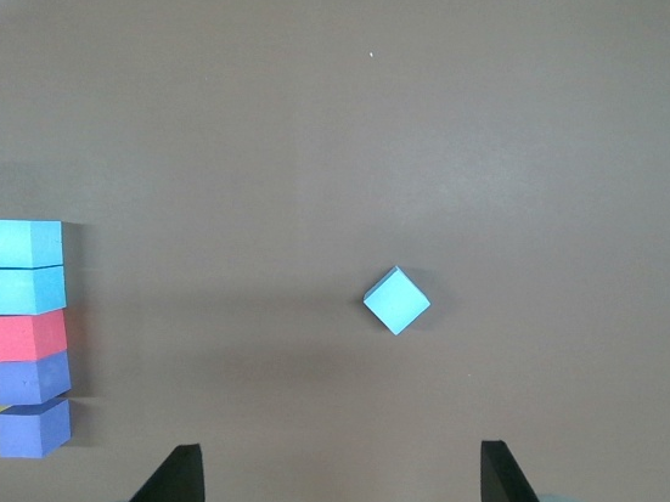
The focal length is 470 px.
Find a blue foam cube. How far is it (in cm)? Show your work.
Pixel: (32, 429)
Endpoints: (31, 406), (36, 458)
Size in the image = sqrt((36 - 31)**2 + (458 - 406)**2) = 52 px
True size ~ 6.9 cm
Distance = focal length * true size / size in the image = 470 * 6.9 / 52 = 62.4 cm
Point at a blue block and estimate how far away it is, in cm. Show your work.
Pixel: (34, 381)
Endpoints: (29, 361), (36, 403)
Size in the image = sqrt((36 - 29)**2 + (403 - 361)**2) = 43 px
True size ~ 5.8 cm
Distance = focal length * true size / size in the image = 470 * 5.8 / 43 = 63.4 cm
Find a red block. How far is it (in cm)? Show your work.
Pixel: (18, 337)
Endpoints: (26, 317), (30, 360)
Size in the image = sqrt((30 - 26)**2 + (360 - 317)**2) = 43 px
True size ~ 5.8 cm
Distance = focal length * true size / size in the image = 470 * 5.8 / 43 = 63.4 cm
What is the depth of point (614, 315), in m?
0.642
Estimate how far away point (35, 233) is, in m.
0.599
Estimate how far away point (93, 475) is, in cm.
69.7
